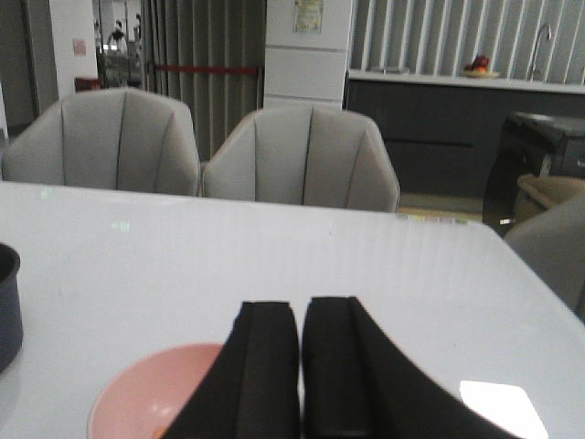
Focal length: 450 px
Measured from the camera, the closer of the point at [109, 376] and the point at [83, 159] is the point at [109, 376].
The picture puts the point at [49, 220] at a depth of 750 millimetres.
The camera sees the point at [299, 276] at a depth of 612 millimetres.
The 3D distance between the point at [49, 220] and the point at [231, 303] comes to 402 millimetres.
